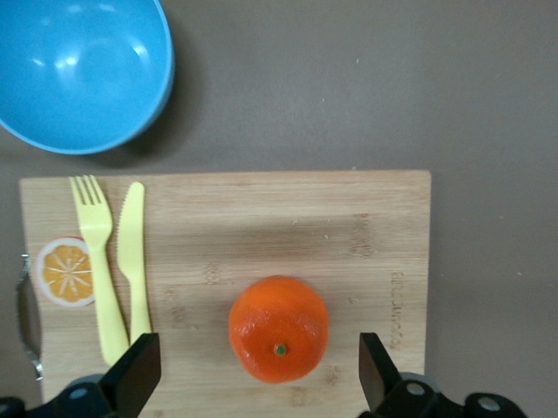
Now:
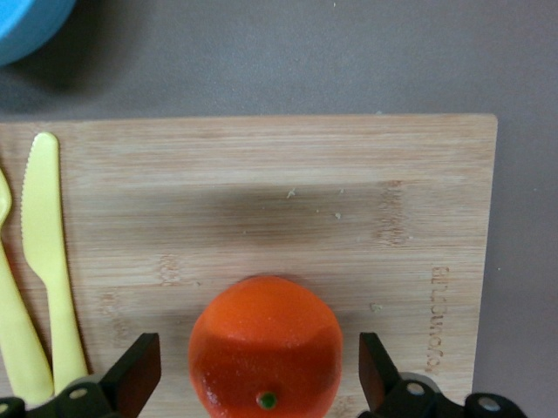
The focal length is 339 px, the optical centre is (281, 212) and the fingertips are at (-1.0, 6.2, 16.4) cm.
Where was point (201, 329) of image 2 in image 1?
[237, 308]
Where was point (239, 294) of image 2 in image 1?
[261, 287]
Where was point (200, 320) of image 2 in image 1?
[236, 303]
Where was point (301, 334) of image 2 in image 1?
[302, 312]
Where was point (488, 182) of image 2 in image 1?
[426, 214]
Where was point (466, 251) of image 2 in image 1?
[414, 261]
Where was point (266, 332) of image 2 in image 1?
[279, 309]
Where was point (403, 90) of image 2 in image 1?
[369, 153]
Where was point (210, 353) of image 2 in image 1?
[243, 321]
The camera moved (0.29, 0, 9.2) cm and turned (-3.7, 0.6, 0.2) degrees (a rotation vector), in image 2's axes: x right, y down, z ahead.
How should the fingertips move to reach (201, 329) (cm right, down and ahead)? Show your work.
Match in image 1: (237, 308)
Lens distortion: small
Without the rotation = (237, 308) rotated by (3.7, -0.6, -0.2) degrees = (234, 285)
Parallax in y = 285 - 329 = -44 px
Pixels from centre = 285 - 212 = 73 px
Depth = (focal length · move down - pixels from centre · move ahead) / parallax = (339 · 0 - 73 · 9.2) / (-44) = (0 - 671.6) / (-44) = -671.6 / (-44) = 15.3 cm
Right of the camera = (x - centre x) · depth / focal length = (201 - 281) · 15.3 / 339 = -3.6 cm
Down from the camera = (y - centre y) · depth / focal length = (329 - 212) · 15.3 / 339 = 5.3 cm
Offset = (right, down, depth) - fingertips = (-3.6, 5.3, 15.3) - (-1.0, 6.2, 16.4) = (-2.6, -0.9, -1.1) cm
Would the fingertips close on that exact spot? maybe
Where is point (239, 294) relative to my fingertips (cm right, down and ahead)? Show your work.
Match in image 1: (261, 287)
Lens distortion: small
Without the rotation = (261, 287) rotated by (3.7, -0.6, -0.2) degrees = (258, 264)
Parallax in y = 264 - 294 = -30 px
Pixels from centre = 264 - 212 = 52 px
Depth = (focal length · move down - pixels from centre · move ahead) / parallax = (339 · 0 - 52 · 9.2) / (-30) = (0 - 478.4) / (-30) = -478.4 / (-30) = 15.9 cm
Right of the camera = (x - centre x) · depth / focal length = (239 - 281) · 15.9 / 339 = -2.0 cm
Down from the camera = (y - centre y) · depth / focal length = (294 - 212) · 15.9 / 339 = 3.8 cm
Offset = (right, down, depth) - fingertips = (-2.0, 3.8, 15.9) - (-1.0, 6.2, 16.4) = (-1.0, -2.4, -0.5) cm
Would the fingertips close on that exact spot? no
